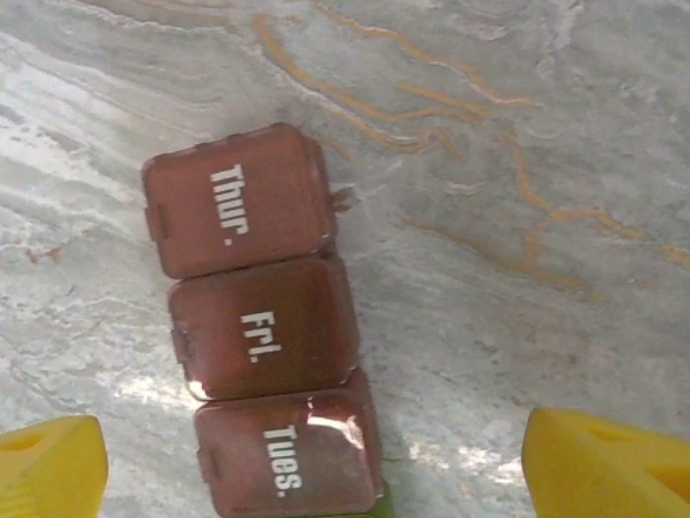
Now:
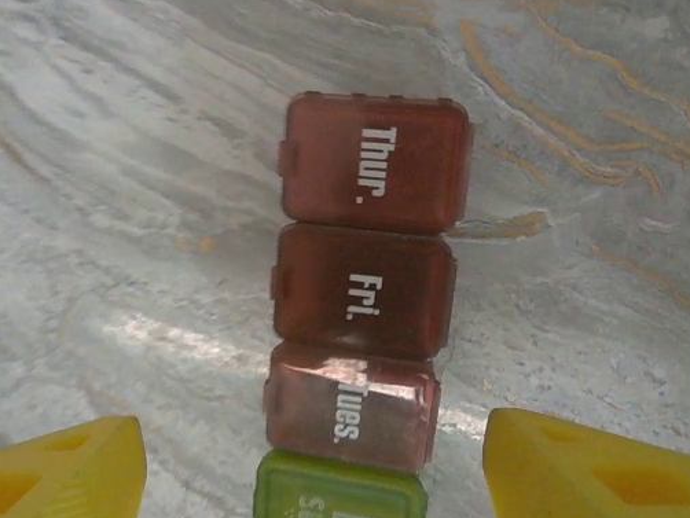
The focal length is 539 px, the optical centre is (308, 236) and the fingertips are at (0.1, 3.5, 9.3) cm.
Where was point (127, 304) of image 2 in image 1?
out of view
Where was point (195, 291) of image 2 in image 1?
[50, 301]
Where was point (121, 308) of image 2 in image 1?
out of view
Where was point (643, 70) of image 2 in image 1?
[422, 40]
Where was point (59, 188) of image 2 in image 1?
out of view
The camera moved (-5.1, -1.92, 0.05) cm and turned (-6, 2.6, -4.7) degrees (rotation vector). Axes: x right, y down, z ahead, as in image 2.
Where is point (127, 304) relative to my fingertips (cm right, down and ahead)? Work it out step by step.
Same point in image 1: out of view, so can't triangulate
Estimated depth: about 15.8 cm
Right of the camera = (x - centre x) * depth / focal length = (127 - 308) * 15.8 / 539 = -5.3 cm
Down from the camera = (y - centre y) * depth / focal length = (304 - 236) * 15.8 / 539 = 2.0 cm
From the fingertips = (right, down, depth) - fingertips = (-5.3, 2.0, 15.8) - (0.1, 3.5, 9.3) = (-5.4, -1.5, 6.5) cm
Between the fingers? no
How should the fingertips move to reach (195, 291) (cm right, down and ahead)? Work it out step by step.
Same point in image 1: (50, 301)
Lens distortion: small
Without the rotation = (50, 301) rotated by (6, -2.6, 4.7) degrees = (18, 222)
Parallax in x = 18 - 195 = -177 px
Pixels from centre = 18 - 308 = -290 px
Depth = (focal length * move right - pixels from centre * move ahead) / parallax = (539 * (-5.1) - (-290) * 0.05) / (-177) = (-2748.9 - (-14.5)) / (-177) = -2734.4 / (-177) = 15.4 cm
Right of the camera = (x - centre x) * depth / focal length = (195 - 308) * 15.4 / 539 = -3.2 cm
Down from the camera = (y - centre y) * depth / focal length = (291 - 236) * 15.4 / 539 = 1.6 cm
From the fingertips = (right, down, depth) - fingertips = (-3.2, 1.6, 15.4) - (0.1, 3.5, 9.3) = (-3.3, -1.9, 6.1) cm
Between the fingers? no
